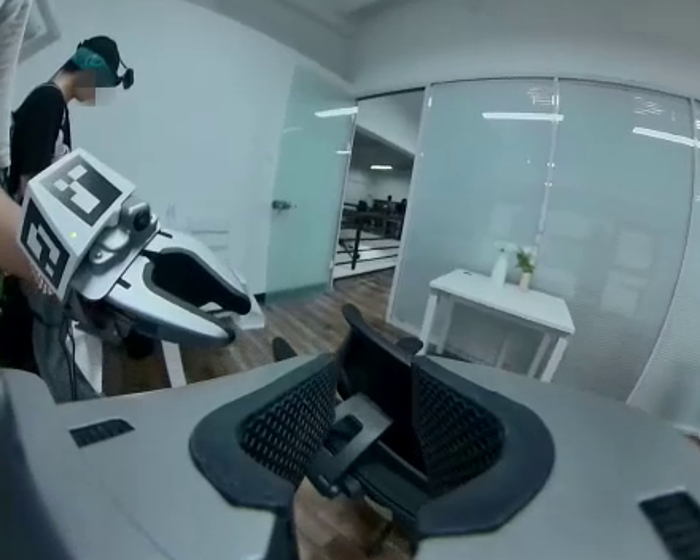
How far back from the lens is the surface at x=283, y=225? ~203cm
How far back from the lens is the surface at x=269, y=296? ~217cm
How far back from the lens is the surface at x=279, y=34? ~128cm
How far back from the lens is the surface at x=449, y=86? ~143cm
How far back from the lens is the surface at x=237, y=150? ~151cm
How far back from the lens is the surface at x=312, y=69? ~161cm
